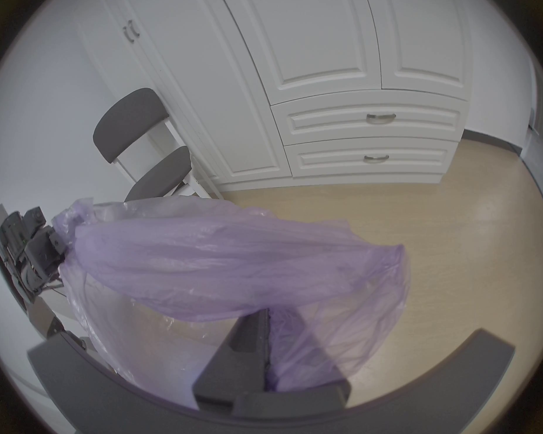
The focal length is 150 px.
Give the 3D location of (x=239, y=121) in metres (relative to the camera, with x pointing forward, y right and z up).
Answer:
(0.568, -0.135, 0.404)

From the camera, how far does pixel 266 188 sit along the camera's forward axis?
35.75 inches

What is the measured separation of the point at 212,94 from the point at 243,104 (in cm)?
13.5

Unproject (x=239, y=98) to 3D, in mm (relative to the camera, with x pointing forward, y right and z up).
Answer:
(481, -119, 454)

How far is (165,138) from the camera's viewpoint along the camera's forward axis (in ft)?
2.233

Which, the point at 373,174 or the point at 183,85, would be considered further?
the point at 373,174

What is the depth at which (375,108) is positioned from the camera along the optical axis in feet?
1.298

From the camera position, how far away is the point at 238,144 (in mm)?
671

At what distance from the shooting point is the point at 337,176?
709 mm

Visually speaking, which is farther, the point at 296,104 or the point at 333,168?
the point at 333,168

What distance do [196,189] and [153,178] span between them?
22.6 cm

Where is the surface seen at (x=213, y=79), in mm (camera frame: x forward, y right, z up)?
(424, -214, 514)

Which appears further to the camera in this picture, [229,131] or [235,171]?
[235,171]

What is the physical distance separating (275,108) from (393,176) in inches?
24.44

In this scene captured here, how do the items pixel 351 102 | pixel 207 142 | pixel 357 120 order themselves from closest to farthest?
pixel 351 102 → pixel 357 120 → pixel 207 142

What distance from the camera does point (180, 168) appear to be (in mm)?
432

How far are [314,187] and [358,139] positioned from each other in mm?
333

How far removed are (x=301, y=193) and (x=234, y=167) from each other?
39.7cm

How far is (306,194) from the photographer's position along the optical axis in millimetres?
780

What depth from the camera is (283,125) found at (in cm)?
55.0

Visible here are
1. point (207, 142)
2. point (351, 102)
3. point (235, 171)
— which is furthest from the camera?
point (235, 171)

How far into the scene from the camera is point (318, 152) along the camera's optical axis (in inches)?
24.45

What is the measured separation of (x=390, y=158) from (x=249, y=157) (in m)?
0.651
